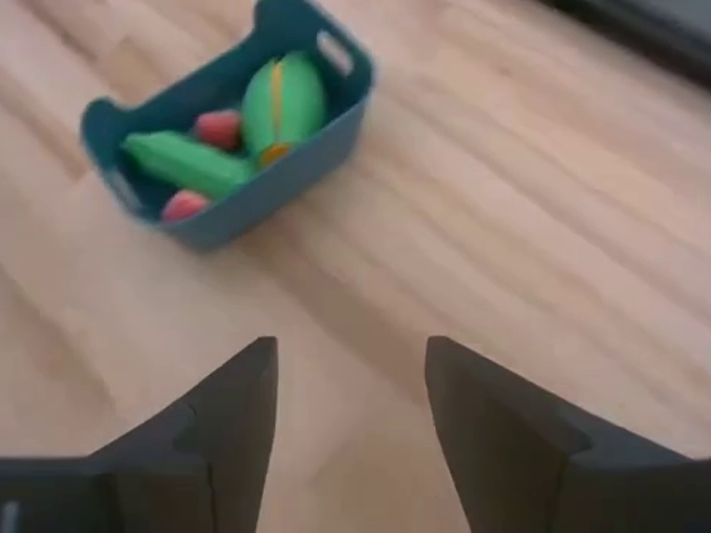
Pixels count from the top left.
Operator: In the gripper's own frame, what is the left/right and up/down move toward the tub at [231, 125]? Round it.
Robot: left by 0.06 metres, then up by 0.03 metres
Operator: would 0.54 metres of forward travel leave the gripper short of the tub at [231, 125]
Robot: nope
